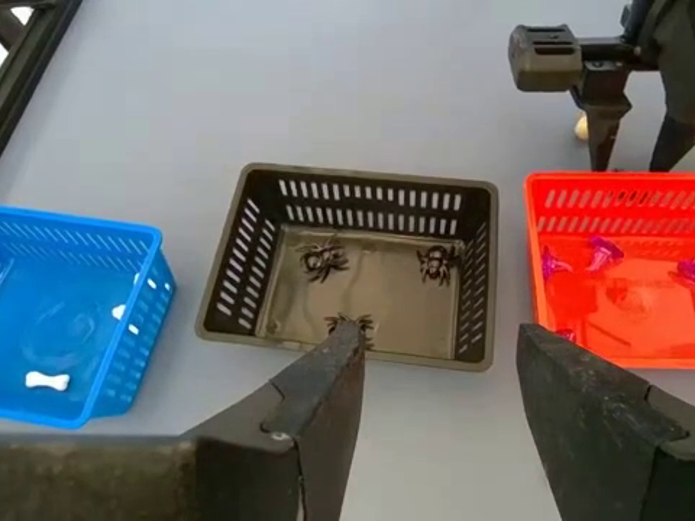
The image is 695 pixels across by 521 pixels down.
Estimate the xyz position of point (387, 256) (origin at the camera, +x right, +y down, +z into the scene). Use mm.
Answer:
(27, -2, 316)

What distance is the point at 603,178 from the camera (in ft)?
0.856

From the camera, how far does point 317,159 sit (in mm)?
358

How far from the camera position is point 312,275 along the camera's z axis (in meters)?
0.315

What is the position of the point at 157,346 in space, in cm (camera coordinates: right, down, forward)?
(-12.0, 5.5, 30.7)

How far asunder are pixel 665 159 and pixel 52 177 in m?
0.443

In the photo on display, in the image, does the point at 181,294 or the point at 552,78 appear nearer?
the point at 552,78

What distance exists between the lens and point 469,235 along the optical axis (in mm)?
299

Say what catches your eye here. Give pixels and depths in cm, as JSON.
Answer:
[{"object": "black tray", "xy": [354, 275], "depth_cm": 31.2}, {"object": "white bone", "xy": [49, 379], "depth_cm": 29.6}, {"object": "red tray", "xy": [671, 275], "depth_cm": 28.7}, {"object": "blue tray", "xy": [35, 310], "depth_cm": 32.4}]

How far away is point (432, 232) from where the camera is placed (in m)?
0.311

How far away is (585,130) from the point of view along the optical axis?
332 mm

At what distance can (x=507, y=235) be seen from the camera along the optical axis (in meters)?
0.314

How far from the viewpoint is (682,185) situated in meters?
0.259

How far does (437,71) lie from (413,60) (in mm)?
24

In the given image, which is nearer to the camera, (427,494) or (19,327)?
(427,494)

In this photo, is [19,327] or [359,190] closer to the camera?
[359,190]

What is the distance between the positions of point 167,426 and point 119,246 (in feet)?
0.370
